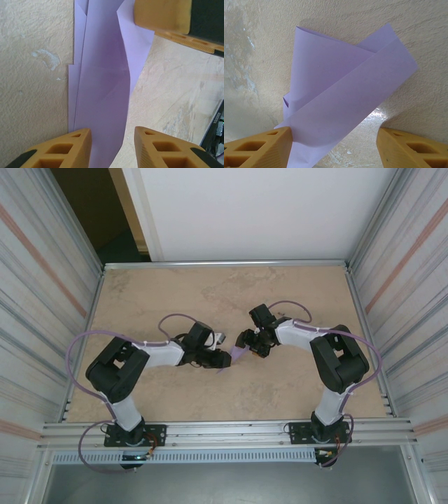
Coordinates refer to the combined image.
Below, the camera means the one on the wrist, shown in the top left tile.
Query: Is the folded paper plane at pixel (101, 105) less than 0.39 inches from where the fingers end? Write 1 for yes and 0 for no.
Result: 0
